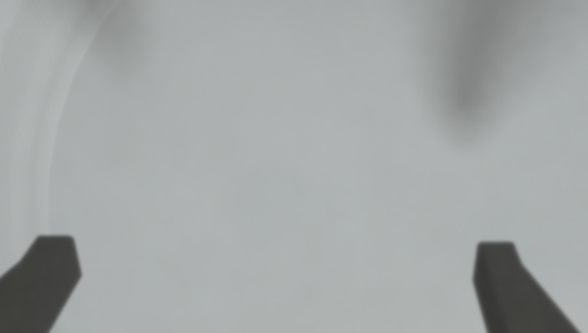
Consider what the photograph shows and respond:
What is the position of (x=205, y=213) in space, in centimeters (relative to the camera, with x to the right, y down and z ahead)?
(-2.0, 1.1, 15.1)

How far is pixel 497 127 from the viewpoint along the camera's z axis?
131 mm

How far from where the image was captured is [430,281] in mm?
138

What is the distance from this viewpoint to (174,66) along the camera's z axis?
14.9 cm

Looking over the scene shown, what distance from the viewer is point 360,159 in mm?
139

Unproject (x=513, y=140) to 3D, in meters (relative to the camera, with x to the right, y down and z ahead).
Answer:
(0.043, -0.005, 0.130)

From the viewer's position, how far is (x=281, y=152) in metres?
0.144

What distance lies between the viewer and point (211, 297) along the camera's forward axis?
0.153 meters

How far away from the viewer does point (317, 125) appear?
0.141 meters

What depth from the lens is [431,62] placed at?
0.133m
